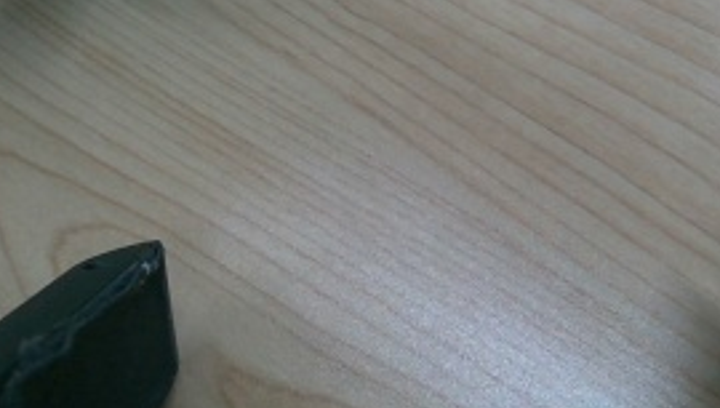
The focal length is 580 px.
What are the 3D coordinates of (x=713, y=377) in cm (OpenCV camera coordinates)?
(5.8, 2.9, 9.0)

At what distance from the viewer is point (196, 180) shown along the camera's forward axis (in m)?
0.116

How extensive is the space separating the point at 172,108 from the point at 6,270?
0.044 meters

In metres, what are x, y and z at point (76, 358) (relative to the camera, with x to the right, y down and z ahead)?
(-0.031, 0.017, 0.064)

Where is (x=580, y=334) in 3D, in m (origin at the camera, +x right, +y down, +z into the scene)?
(0.037, 0.022, 0.095)

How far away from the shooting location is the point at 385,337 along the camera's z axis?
98mm

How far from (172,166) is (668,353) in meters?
0.098

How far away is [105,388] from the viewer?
2.73 inches

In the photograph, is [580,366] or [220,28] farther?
[220,28]

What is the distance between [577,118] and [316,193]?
0.055 m

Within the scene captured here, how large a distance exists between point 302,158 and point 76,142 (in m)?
0.046

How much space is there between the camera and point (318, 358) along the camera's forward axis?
0.318 feet

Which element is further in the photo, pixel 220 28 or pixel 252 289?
pixel 220 28

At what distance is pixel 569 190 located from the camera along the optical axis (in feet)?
0.357

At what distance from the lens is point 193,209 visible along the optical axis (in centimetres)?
11.3

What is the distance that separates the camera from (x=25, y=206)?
0.115 meters

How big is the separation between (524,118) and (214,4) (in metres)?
0.076

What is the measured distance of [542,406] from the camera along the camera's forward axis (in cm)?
9.0

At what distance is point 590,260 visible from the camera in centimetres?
10.2

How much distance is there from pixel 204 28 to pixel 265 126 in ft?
0.106
